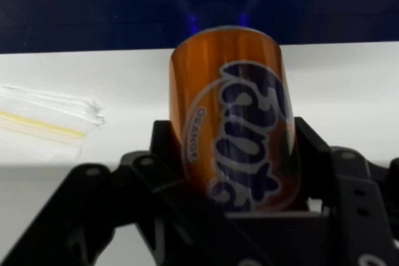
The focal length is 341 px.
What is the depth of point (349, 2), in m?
0.218
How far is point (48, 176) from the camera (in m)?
0.495
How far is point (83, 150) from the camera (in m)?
0.390
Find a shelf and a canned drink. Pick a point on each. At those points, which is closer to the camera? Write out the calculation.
Shelf: at (377, 95), depth ≈ 26.3 cm
Canned drink: at (232, 118), depth ≈ 13.2 cm
Comparison: 13.2 < 26.3
Closer to the camera: canned drink
